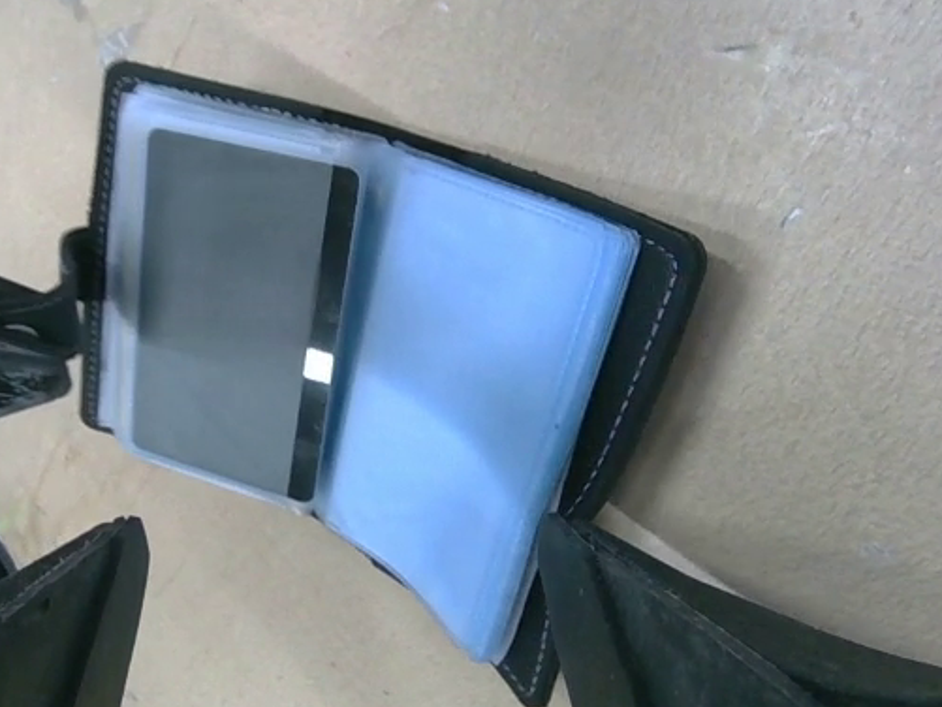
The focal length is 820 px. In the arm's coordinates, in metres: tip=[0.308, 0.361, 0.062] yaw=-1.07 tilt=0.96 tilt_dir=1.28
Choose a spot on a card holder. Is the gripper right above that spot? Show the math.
Card holder: at (388, 314)
Where the gripper would land: (469, 512)
Offset right in the picture: about -0.021 m
Offset up in the picture: about 0.041 m
Picture right, in the arm's axes = (cos(yaw), sin(yaw)) = (cos(-1.07), sin(-1.07)) = (0.480, -0.877)
Picture up, in the arm's axes = (-sin(yaw), cos(yaw)) = (0.877, 0.480)
Move = offset right * picture right + offset up * picture up = -0.021 * (0.480, -0.877) + 0.041 * (0.877, 0.480) = (0.026, 0.038) m
Goal = tip + move = (0.308, 0.361) + (0.026, 0.038) = (0.334, 0.399) m
Length of the move = sqrt(0.026^2 + 0.038^2) = 0.046 m
Lined up (within 0.02 m)? 0.046 >= 0.02, so no
